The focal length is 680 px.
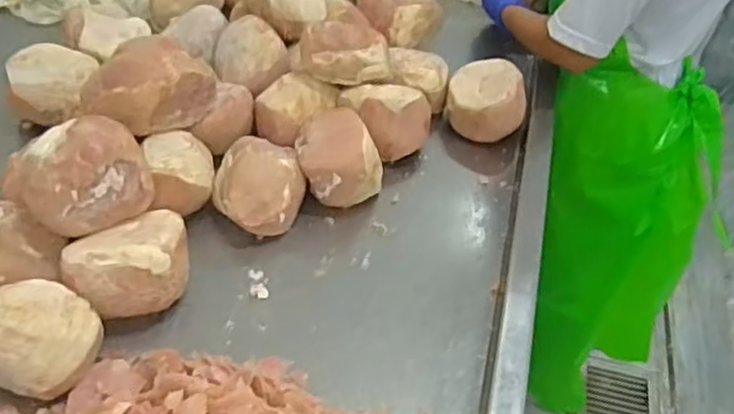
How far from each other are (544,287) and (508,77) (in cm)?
49.8

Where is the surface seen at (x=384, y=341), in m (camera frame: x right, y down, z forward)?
(0.020, 0.158, 0.798)

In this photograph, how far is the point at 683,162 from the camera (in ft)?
3.989

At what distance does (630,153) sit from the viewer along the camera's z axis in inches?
46.86

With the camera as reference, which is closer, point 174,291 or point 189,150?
point 174,291

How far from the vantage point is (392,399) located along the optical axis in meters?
0.740

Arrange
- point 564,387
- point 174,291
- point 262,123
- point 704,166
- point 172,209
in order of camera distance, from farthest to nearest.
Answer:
point 564,387, point 704,166, point 262,123, point 172,209, point 174,291

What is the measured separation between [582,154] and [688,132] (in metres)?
0.192

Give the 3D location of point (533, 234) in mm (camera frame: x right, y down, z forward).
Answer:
(213, 35, 870)

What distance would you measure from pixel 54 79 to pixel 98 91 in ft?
0.576

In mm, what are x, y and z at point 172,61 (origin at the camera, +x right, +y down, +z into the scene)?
(-249, -186, 875)

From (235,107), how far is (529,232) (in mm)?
442

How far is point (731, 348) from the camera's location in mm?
1810

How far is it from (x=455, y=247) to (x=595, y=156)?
43.3 centimetres

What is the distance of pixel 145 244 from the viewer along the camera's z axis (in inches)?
30.23

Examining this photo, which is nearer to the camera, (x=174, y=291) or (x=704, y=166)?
(x=174, y=291)

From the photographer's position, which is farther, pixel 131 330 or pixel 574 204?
pixel 574 204

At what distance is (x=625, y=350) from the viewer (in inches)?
61.08

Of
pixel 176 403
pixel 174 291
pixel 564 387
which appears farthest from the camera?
pixel 564 387

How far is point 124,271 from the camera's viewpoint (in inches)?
29.69

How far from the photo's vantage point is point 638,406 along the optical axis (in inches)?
67.05

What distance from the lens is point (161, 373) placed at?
0.706m

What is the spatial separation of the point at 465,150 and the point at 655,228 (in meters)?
0.470
